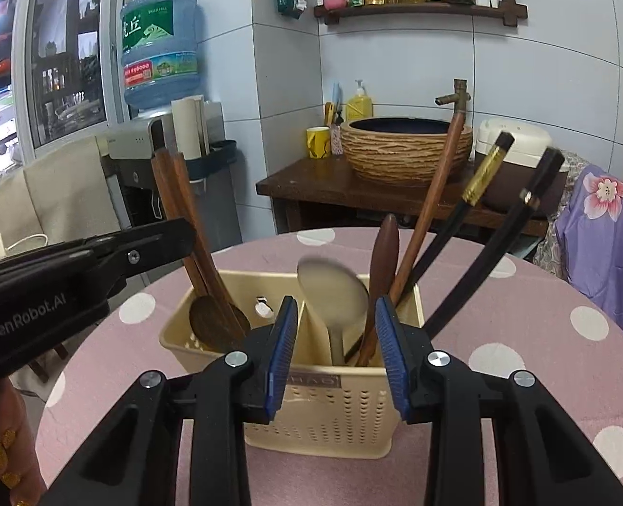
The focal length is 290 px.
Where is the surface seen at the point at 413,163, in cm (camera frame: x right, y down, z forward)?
(23.8, -20.9, 63.6)

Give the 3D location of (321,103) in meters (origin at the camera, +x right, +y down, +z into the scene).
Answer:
(0.032, -0.593, 1.060)

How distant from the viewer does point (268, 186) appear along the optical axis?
32.42 inches

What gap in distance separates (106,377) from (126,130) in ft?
2.338

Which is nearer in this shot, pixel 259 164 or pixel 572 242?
pixel 572 242

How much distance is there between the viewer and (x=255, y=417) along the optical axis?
7.1 centimetres

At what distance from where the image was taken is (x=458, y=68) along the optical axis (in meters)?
0.761

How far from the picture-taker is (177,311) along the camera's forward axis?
6.46 inches

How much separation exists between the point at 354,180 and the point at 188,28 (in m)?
0.706

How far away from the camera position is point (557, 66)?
0.559 metres

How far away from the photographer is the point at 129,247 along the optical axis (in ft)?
0.308

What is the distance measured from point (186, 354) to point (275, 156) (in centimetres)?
85.0

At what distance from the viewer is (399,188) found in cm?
70.0

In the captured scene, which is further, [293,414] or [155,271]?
[155,271]

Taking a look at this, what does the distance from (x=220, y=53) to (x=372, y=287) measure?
91.5 centimetres

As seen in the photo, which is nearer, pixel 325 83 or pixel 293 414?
pixel 293 414

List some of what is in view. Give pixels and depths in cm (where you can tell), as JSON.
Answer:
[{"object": "pale spoon", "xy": [333, 292]}, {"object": "cream slotted utensil holder", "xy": [330, 413], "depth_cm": 15.5}]

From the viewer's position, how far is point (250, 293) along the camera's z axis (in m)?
0.200
